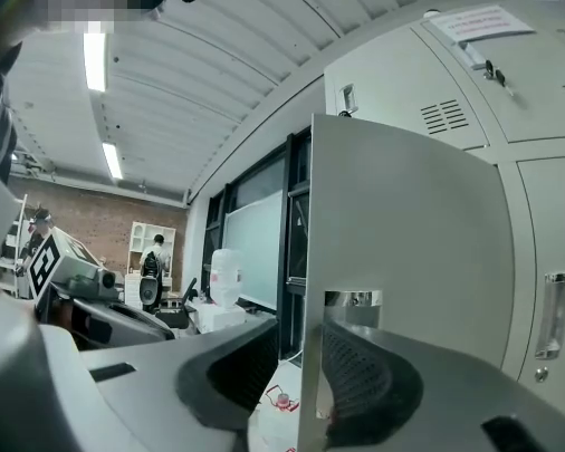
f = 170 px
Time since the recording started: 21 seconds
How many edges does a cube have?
A cube has 12 edges.

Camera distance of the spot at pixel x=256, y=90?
1.55 m

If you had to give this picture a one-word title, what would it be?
Cabinet

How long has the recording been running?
The recording has been running for 21 seconds.

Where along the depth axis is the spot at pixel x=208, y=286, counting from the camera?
3.25 m

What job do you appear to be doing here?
I seem to be opening or closing a metal cabinet door with the gripper.

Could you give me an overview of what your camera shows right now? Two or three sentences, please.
Two dark, ridged gripper fingers reach in from the bottom of the view, close to the edge of an open pale metal cabinet door. More cabinet doors stand on the right, one with keys hanging from its lock. In the background there is a brick wall, a white shelf, a person, a water jug and long ceiling lights.

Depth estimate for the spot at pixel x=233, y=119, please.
1.97 m

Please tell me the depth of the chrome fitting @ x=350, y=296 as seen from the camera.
0.10 m

